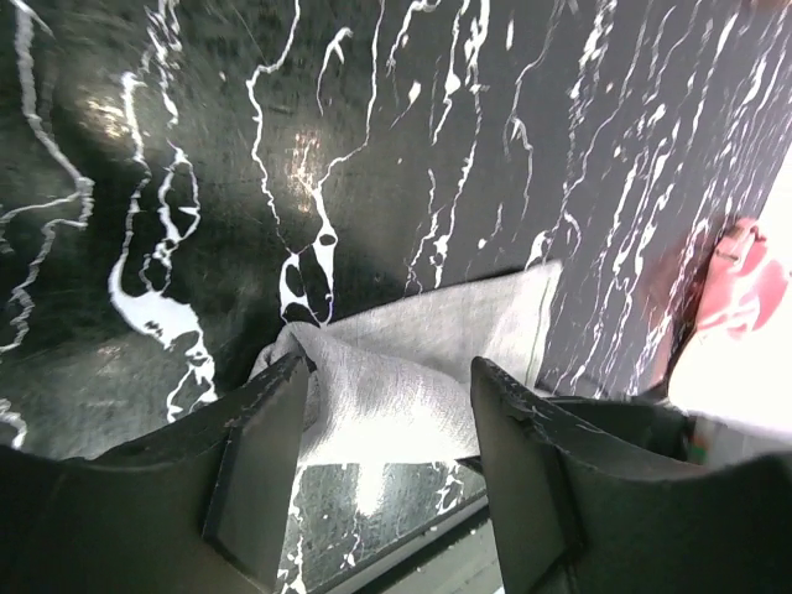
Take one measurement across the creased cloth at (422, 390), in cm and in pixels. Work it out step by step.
Real size ≈ 7.5 cm
Edges: (401, 301), (439, 460)
Size in the image = √((439 - 401)² + (460 - 301)²) = 163 px
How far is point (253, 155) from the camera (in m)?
0.151
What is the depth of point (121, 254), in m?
0.136
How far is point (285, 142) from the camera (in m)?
0.157
